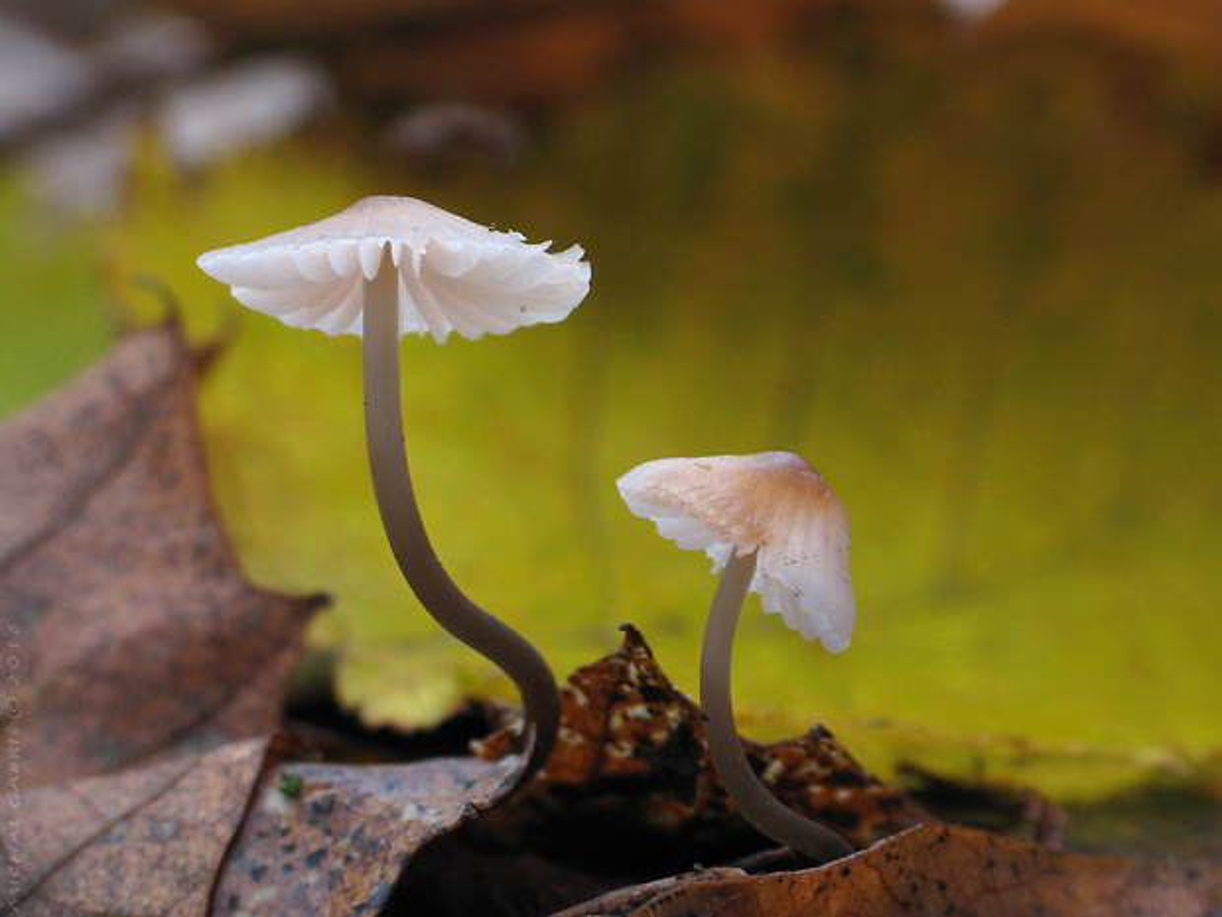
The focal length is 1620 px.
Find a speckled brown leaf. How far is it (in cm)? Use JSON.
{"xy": [675, 772], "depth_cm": 11.1}
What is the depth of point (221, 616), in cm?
12.7
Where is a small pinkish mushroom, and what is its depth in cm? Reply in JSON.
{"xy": [397, 300], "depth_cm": 11.2}
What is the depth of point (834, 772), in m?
0.111
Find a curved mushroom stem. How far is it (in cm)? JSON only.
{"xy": [418, 539], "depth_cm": 10.9}
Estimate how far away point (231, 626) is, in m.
0.126
